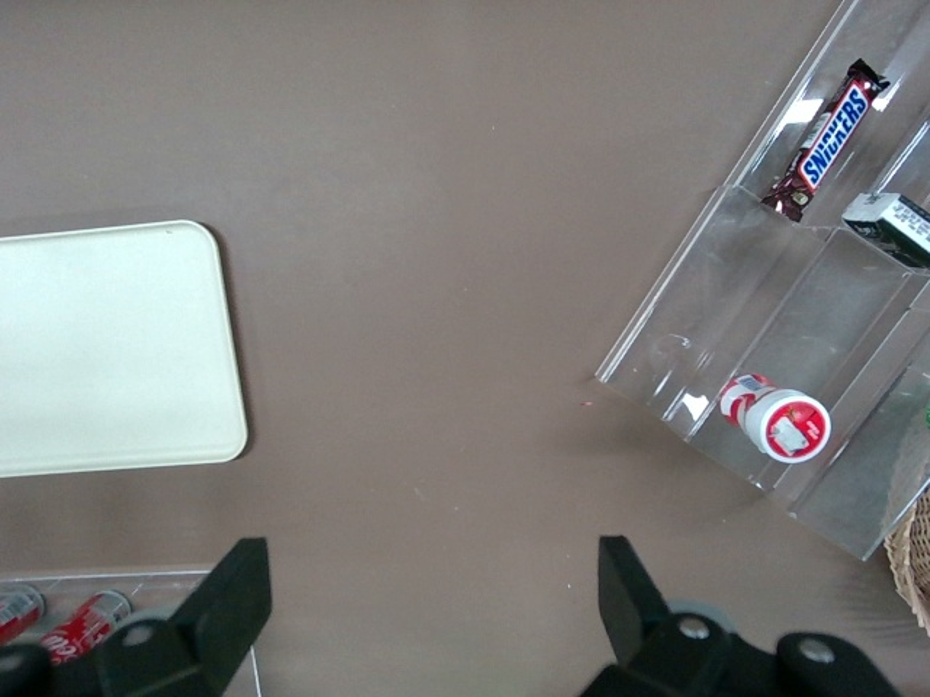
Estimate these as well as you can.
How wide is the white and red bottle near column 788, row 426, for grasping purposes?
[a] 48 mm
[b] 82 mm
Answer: a
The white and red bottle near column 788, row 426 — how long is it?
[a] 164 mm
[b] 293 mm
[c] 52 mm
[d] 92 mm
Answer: d
